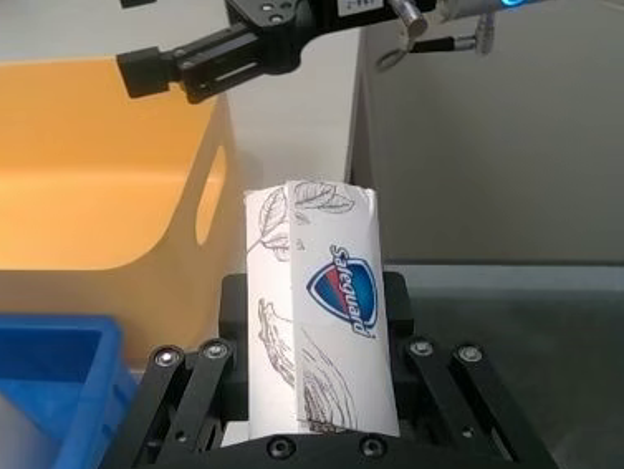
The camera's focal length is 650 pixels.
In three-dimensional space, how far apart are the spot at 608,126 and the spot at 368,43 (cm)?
Around 36.8 cm
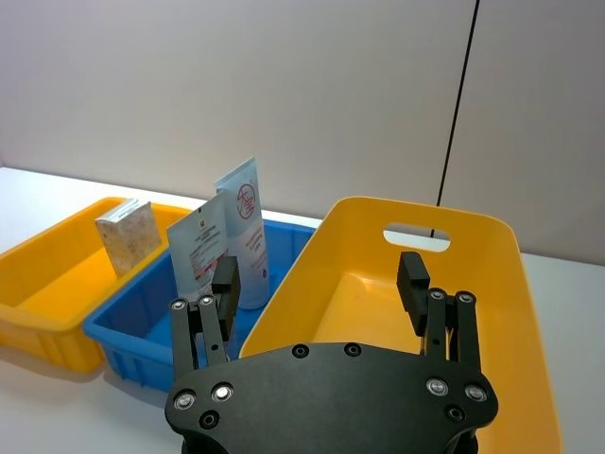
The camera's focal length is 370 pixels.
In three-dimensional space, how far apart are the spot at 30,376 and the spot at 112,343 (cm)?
Around 12.8 cm
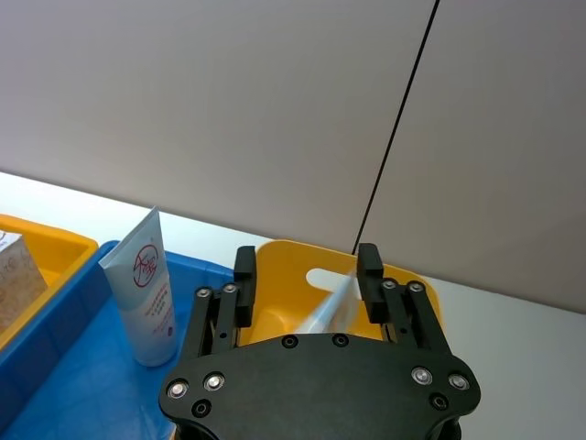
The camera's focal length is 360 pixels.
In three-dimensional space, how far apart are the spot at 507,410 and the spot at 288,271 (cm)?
Around 31.0 cm
